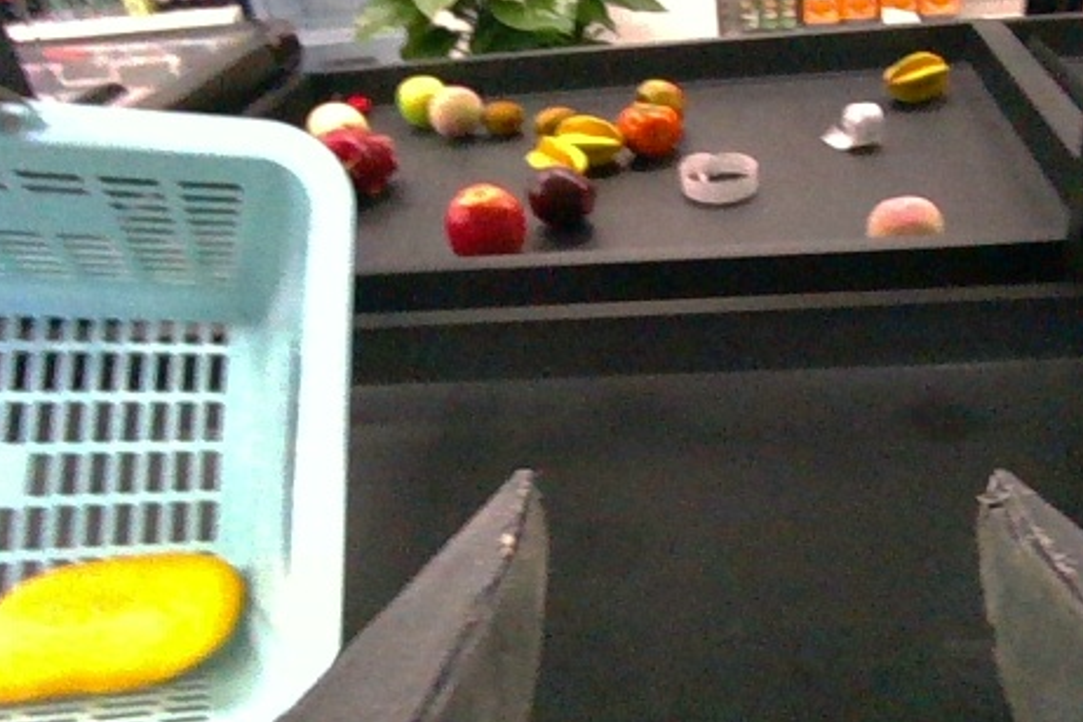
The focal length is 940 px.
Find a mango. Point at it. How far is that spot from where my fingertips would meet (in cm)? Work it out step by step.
Where the fingertips would meet: pixel (740, 494), depth ≈ 10.0 cm
Mango: pixel (104, 626), depth ≈ 43.8 cm
Forward = object depth - fingertip depth = 43.8 - 10.0 = 33.8 cm
Right of the fingertips ≈ -27.4 cm
Down from the fingertips ≈ 13.9 cm
Straight-line distance = √(forward² + right² + down²) = √(33.8² + (-27.4)² + 13.9²) = 45.7 cm
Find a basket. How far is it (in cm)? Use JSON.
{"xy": [123, 321], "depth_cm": 52.2}
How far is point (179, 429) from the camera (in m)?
0.521
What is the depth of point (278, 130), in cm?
38.6
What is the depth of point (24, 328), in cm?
51.3
